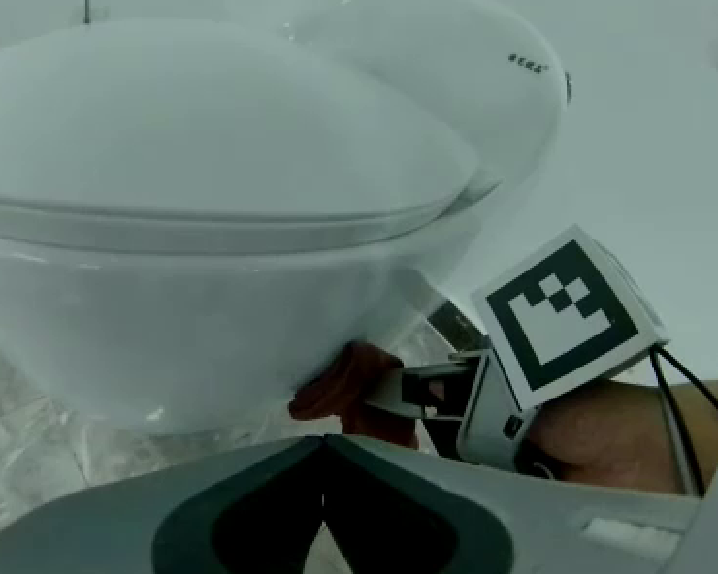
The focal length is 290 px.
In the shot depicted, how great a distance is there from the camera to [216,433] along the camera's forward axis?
0.393m

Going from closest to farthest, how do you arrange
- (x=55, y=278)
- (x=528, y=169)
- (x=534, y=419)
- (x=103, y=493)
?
(x=103, y=493) → (x=55, y=278) → (x=534, y=419) → (x=528, y=169)

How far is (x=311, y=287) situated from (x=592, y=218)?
63.6 cm

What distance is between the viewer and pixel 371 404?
21.4cm

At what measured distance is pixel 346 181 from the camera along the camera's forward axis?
13.1 cm

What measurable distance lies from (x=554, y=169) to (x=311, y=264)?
0.617m

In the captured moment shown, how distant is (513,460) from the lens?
11.3 centimetres

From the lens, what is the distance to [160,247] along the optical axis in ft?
0.278

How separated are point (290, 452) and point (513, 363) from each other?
98mm

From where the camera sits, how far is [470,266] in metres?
0.693

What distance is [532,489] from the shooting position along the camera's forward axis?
0.065 m

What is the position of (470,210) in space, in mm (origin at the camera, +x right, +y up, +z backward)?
(87, 59, -220)

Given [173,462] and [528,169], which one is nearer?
[528,169]

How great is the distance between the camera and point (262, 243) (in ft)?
0.347

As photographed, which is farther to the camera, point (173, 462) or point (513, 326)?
point (173, 462)

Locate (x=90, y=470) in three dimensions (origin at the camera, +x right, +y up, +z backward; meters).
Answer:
(-0.363, -0.258, -0.265)

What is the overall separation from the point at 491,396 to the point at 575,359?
0.040 m

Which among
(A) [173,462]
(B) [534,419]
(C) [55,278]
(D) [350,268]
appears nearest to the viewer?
(C) [55,278]

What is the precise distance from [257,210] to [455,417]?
15.2cm

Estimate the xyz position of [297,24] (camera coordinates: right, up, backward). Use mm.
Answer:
(-81, 395, -344)

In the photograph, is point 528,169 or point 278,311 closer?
point 278,311

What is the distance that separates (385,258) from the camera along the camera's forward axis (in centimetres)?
16.0

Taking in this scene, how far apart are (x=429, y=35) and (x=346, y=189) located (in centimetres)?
35.1
